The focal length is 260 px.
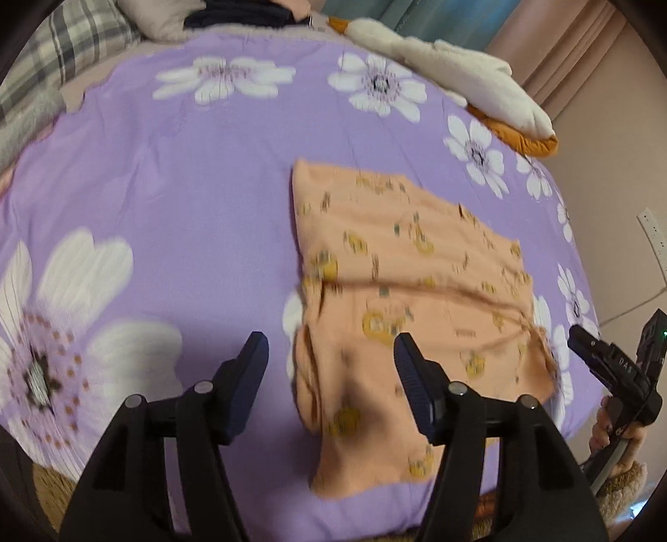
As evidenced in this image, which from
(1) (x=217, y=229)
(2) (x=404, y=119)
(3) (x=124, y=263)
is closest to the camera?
(3) (x=124, y=263)

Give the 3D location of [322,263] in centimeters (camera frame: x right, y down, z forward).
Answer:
(-0.7, -0.5, 17.4)

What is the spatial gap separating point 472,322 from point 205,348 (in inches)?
9.55

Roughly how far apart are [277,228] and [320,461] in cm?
17.4

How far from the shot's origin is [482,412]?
60 mm

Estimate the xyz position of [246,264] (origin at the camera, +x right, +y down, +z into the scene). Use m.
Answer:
(-0.063, -0.005, 0.179)

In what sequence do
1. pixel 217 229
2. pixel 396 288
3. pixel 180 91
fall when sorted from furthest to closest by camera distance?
1. pixel 180 91
2. pixel 396 288
3. pixel 217 229

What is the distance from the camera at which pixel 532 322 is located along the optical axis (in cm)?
28.1

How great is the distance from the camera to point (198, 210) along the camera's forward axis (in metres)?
0.184

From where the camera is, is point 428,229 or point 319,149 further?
point 319,149

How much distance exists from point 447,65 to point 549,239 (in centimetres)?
56.5

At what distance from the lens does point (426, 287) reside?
0.704 ft

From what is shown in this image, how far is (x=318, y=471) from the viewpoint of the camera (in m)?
0.122

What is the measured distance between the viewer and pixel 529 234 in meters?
0.452

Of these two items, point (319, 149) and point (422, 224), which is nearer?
point (422, 224)

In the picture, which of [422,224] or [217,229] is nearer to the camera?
[217,229]

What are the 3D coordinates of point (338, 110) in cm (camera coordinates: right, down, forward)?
(0.8, -26.4, 36.5)

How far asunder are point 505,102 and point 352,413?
809 millimetres

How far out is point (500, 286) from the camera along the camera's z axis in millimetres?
269

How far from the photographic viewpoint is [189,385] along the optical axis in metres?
0.123

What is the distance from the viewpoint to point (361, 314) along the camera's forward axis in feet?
0.624

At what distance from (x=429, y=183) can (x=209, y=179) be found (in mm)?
293

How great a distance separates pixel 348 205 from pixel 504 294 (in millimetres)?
219
